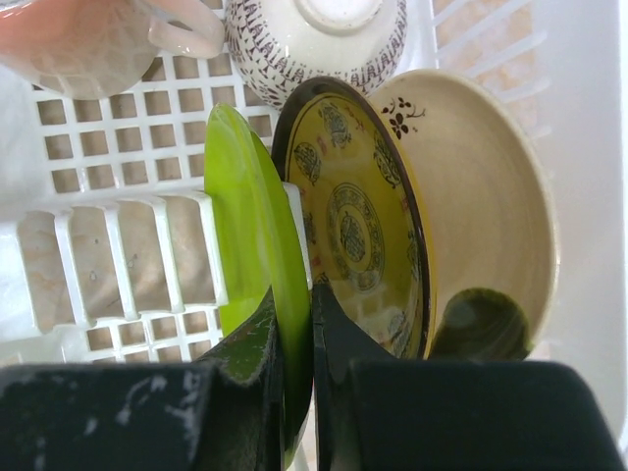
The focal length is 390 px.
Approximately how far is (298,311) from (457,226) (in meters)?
0.104

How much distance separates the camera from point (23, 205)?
0.744ft

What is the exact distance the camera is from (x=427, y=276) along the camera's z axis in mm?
119

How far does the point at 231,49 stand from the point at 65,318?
0.185 m

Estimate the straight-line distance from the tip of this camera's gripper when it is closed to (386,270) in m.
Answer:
0.038

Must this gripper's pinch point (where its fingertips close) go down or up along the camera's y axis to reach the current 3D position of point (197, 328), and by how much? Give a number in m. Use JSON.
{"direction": "down", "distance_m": 0.039}

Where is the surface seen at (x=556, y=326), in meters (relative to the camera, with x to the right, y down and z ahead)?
(0.116, 0.042, 0.182)

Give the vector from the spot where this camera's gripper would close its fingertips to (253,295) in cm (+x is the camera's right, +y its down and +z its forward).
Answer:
(-2.4, 0.6, 2.9)

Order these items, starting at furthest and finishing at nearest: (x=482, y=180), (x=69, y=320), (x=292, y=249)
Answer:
(x=69, y=320) → (x=482, y=180) → (x=292, y=249)

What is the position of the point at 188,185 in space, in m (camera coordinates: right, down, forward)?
(-0.078, -0.033, 0.241)

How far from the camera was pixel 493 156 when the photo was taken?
5.68 inches

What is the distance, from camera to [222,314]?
0.717ft

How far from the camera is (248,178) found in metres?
0.116

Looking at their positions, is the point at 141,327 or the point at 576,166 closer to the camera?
the point at 576,166

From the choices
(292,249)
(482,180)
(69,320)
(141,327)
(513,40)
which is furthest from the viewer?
(141,327)

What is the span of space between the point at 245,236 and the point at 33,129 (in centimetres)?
15.3

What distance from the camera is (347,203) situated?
0.186 m

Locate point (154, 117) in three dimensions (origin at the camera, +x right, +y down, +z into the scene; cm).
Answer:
(-9.7, -7.4, 23.3)

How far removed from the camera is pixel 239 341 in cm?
9.0

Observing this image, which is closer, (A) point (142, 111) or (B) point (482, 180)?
(B) point (482, 180)

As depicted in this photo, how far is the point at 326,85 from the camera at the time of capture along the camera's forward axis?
0.522ft

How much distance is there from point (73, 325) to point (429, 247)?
222 mm

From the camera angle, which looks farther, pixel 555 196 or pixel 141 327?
pixel 141 327

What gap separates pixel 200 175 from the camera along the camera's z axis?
0.242 m

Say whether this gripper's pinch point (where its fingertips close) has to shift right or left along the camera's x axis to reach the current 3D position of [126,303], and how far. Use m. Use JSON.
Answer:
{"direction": "left", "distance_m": 0.093}

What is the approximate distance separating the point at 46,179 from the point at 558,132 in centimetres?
27.2

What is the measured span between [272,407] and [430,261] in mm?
70
